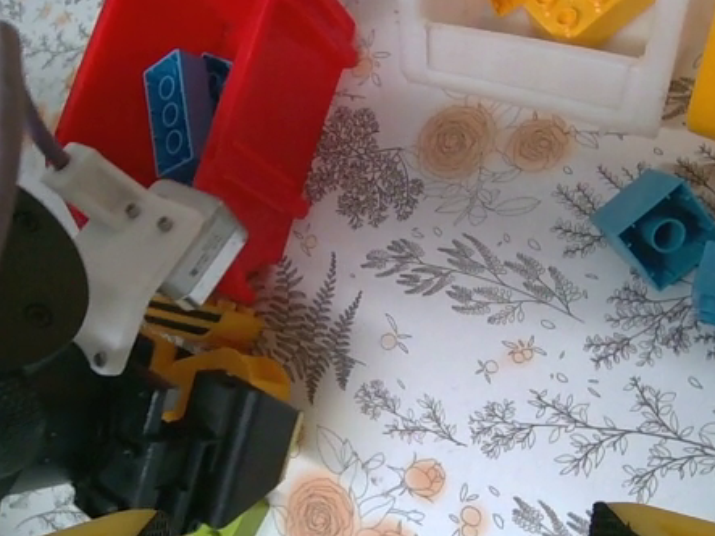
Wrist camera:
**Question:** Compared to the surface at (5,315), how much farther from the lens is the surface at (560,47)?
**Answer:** 113 mm

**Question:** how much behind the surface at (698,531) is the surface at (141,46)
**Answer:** 290 mm

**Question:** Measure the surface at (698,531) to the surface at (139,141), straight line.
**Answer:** 356 mm

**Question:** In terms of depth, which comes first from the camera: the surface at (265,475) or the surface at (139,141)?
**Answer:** the surface at (265,475)

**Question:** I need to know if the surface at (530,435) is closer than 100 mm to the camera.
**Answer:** no

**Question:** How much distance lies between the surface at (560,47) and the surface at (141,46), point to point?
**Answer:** 237 mm

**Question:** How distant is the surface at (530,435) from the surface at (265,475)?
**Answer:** 113 mm

